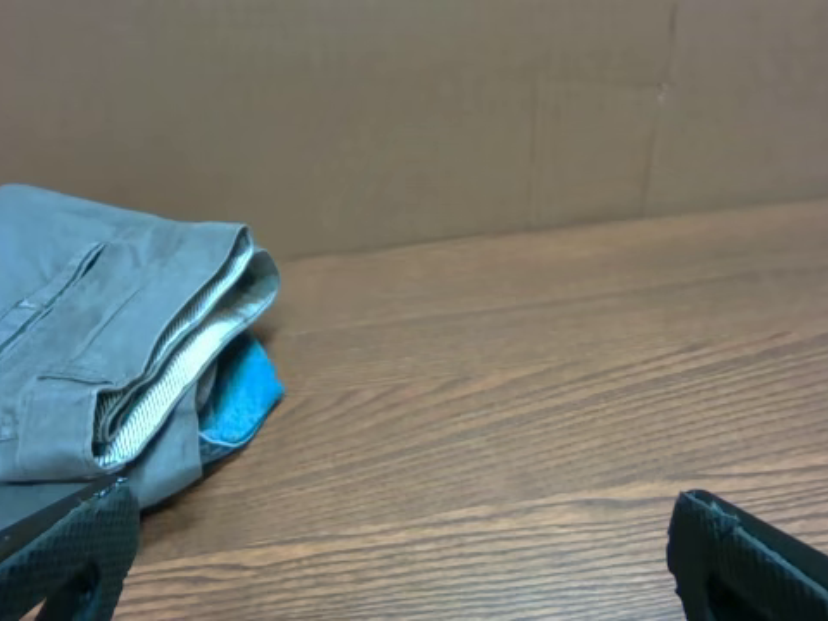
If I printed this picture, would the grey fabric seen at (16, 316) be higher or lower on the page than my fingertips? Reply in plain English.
In the picture, the grey fabric seen at (16, 316) appears higher than the fingertips.
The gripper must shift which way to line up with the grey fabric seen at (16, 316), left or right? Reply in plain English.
With the gripper as reference, the grey fabric seen at (16, 316) sits to the left.
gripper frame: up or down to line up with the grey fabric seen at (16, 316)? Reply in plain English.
For pointing at the grey fabric seen at (16, 316), the required vertical shift in the tool frame is down.
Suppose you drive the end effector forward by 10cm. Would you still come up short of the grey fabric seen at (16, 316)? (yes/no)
yes
